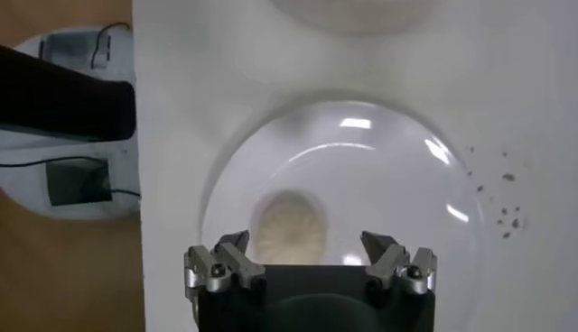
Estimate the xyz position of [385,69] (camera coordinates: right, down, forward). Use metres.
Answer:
(0.116, -0.125, 0.373)

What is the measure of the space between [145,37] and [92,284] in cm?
101.0

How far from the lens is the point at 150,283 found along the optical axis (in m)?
0.326

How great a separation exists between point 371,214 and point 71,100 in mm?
730

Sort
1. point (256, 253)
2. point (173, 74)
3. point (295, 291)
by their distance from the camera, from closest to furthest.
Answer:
point (295, 291)
point (256, 253)
point (173, 74)

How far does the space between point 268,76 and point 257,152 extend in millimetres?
100

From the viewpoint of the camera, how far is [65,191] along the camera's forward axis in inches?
33.31

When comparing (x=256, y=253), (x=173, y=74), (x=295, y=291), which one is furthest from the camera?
(x=173, y=74)

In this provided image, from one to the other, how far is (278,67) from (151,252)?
0.850ft

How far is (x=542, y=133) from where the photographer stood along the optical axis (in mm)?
381

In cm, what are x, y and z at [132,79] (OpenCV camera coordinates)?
(-46.4, -26.0, 86.3)

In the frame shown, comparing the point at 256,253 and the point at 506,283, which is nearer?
the point at 256,253

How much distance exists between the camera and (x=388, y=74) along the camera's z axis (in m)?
0.372

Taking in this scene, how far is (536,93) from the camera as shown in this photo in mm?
385

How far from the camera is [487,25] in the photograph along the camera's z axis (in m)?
0.389

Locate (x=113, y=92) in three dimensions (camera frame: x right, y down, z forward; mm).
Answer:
(-493, -212, 819)

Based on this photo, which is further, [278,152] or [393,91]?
[393,91]

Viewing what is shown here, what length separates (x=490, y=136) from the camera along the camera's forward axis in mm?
373

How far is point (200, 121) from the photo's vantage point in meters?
0.350

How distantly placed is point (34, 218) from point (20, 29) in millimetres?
693

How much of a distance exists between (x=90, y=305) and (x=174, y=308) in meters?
0.948

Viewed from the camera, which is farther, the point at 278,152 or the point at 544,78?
the point at 544,78

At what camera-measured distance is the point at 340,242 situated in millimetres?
343
